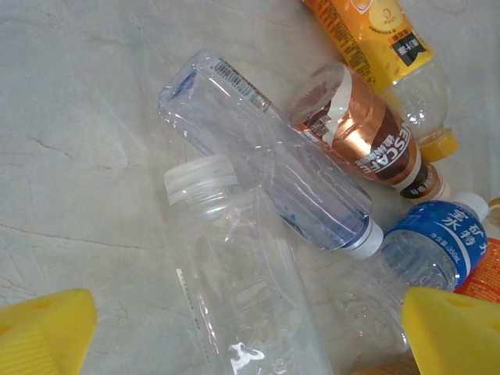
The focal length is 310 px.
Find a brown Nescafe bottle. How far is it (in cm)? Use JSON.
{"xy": [336, 108], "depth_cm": 20.4}
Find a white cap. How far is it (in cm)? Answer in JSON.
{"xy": [471, 199], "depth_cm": 26.7}
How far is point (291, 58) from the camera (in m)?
0.268
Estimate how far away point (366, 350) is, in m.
0.254
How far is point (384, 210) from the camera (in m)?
0.282
